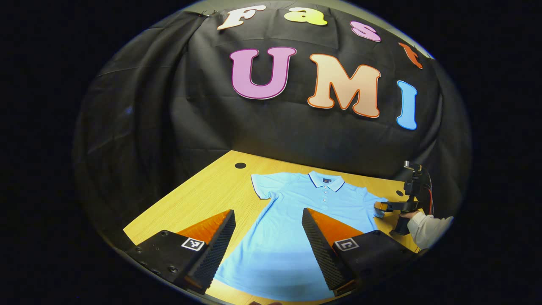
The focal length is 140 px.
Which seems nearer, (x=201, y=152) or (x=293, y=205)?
(x=293, y=205)

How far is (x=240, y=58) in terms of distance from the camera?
0.472 metres

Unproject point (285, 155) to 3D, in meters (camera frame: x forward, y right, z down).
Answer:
(0.648, 0.069, -0.003)

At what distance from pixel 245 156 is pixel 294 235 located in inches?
19.33

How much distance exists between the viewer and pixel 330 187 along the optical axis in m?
0.471

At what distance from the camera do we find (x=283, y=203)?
393 millimetres

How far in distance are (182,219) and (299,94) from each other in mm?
655

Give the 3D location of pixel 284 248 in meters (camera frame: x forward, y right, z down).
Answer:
(0.250, 0.031, 0.250)

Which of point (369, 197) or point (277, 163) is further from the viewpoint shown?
point (277, 163)

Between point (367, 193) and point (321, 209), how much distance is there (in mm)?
262

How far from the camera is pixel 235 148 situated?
69.1 cm

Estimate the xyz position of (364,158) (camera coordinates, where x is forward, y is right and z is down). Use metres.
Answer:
(0.542, 0.448, 0.014)

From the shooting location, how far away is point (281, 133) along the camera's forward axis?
0.602 meters

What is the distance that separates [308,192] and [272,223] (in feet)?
0.631

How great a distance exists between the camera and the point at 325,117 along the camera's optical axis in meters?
0.521

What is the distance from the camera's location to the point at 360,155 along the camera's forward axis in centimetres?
54.5

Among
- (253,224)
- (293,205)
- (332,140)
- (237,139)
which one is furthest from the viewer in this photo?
(237,139)

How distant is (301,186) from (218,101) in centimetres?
58.0

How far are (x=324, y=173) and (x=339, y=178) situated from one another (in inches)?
3.41

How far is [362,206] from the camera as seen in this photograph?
36.8 cm

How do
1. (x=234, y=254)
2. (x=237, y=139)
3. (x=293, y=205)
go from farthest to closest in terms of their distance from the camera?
(x=237, y=139) > (x=293, y=205) > (x=234, y=254)

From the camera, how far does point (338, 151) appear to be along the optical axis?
1.880 ft

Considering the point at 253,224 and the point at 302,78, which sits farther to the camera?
the point at 302,78
